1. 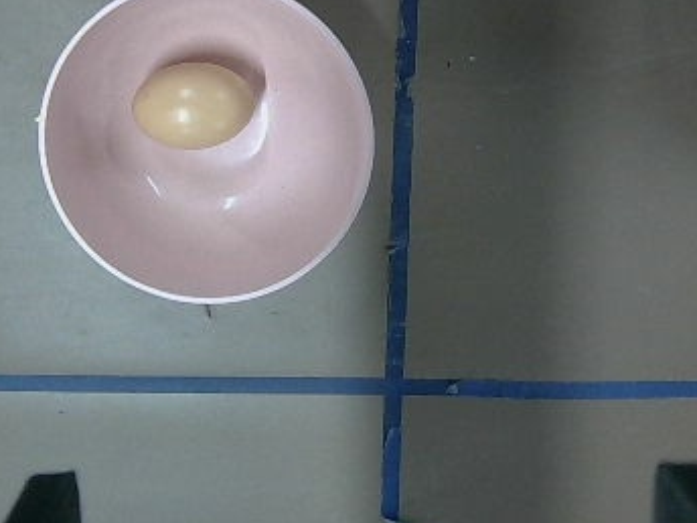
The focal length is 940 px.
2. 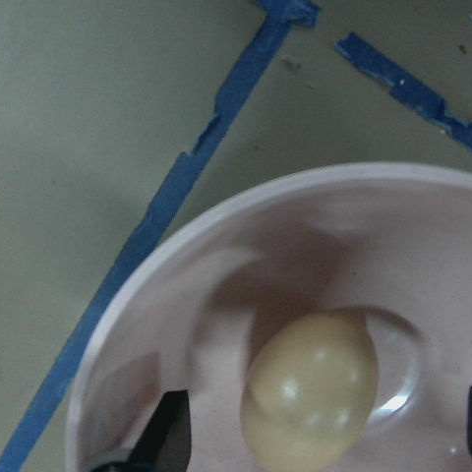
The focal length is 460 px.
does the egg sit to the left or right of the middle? Right
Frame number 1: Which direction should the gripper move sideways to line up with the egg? Left
